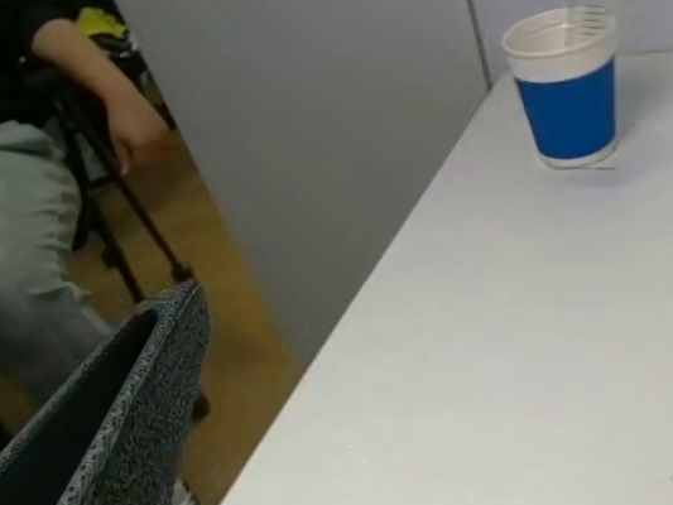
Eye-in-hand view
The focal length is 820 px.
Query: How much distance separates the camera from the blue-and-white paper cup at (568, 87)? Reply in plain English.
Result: The blue-and-white paper cup at (568, 87) lies at roughly 545mm from the camera.
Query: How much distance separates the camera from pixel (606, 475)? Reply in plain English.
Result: Pixel (606, 475) lies at roughly 350mm from the camera.
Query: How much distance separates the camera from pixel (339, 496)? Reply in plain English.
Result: Pixel (339, 496) lies at roughly 395mm from the camera.
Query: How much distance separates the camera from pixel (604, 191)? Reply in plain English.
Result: Pixel (604, 191) lies at roughly 555mm from the camera.
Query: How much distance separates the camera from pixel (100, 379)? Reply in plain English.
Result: Pixel (100, 379) lies at roughly 101mm from the camera.
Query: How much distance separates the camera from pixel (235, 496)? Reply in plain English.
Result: Pixel (235, 496) lies at roughly 419mm from the camera.
